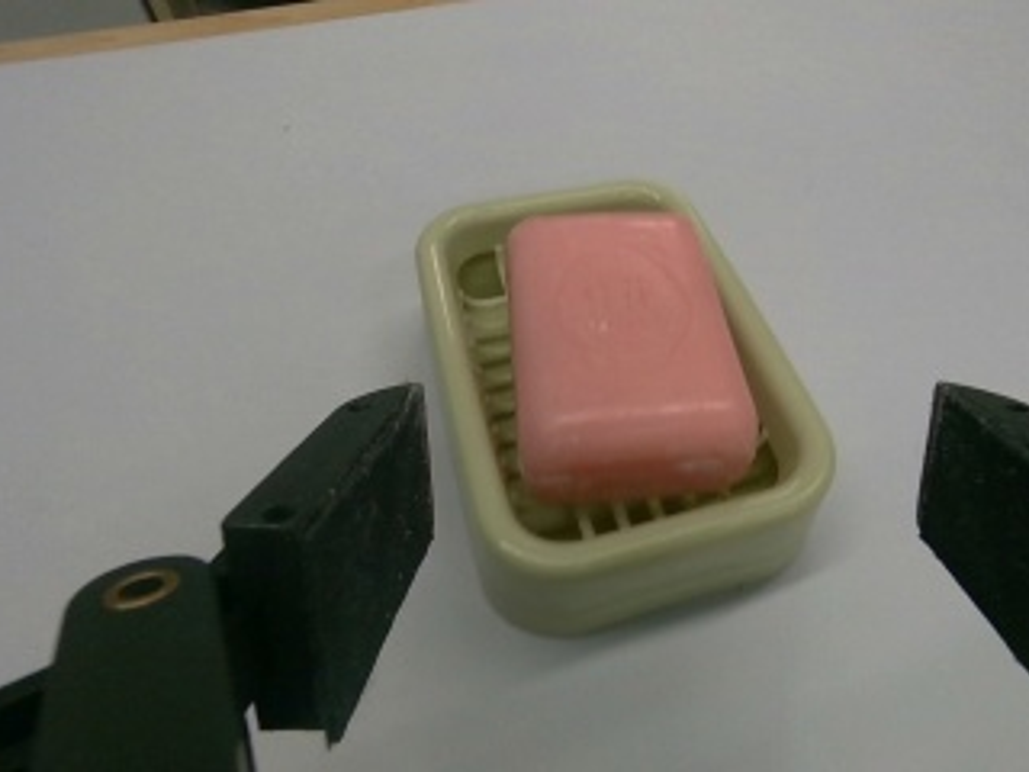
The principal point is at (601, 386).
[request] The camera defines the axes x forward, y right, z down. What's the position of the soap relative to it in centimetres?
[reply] (16.1, 0.6, -0.8)
